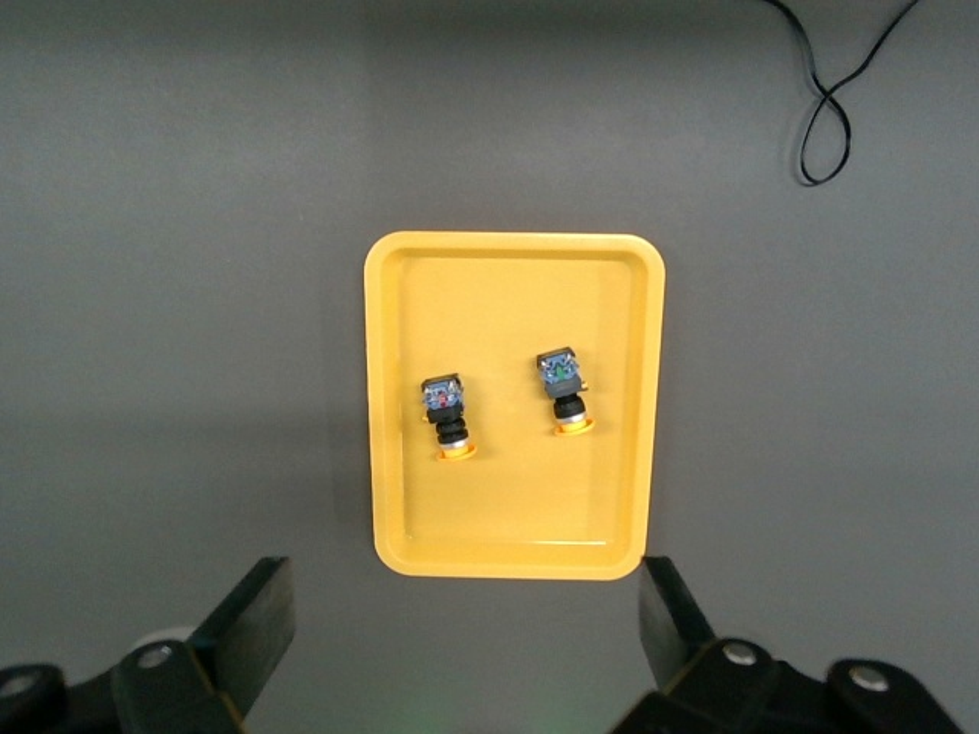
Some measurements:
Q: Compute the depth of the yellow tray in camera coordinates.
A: about 0.596 m
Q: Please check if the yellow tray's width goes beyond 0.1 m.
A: yes
